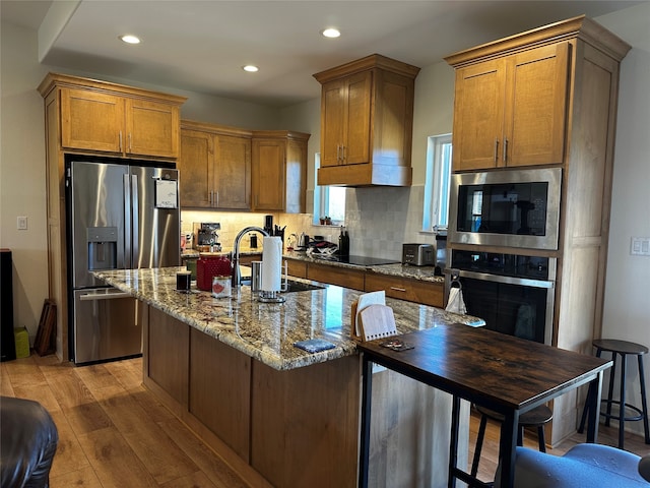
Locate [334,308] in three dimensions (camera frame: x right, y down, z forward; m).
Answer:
(0.05, 0.30, 2.14)

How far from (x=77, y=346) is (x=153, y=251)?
0.99 meters

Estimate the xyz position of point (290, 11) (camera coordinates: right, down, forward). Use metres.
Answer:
(-0.22, -1.50, 2.94)

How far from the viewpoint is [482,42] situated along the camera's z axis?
3.35 metres

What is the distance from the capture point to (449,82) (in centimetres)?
378

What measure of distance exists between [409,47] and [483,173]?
1276 mm

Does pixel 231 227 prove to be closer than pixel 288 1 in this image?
No

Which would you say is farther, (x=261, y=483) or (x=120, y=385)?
(x=120, y=385)

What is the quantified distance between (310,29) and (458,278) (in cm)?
202

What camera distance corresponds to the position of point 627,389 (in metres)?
2.84

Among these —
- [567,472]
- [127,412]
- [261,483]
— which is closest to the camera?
[567,472]

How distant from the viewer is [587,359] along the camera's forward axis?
1451mm

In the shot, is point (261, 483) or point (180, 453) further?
point (180, 453)

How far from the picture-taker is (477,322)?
196 centimetres

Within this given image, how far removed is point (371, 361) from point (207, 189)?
12.7 ft

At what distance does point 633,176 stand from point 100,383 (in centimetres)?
394

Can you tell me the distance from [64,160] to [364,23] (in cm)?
263

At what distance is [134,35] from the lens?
3.39 metres

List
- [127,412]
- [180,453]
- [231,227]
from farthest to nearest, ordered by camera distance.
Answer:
[231,227] → [127,412] → [180,453]

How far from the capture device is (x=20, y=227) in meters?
4.06

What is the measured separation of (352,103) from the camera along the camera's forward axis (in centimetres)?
394

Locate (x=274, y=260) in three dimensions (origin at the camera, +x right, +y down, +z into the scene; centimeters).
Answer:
(-24, 8, 218)

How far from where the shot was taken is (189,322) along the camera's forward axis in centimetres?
182
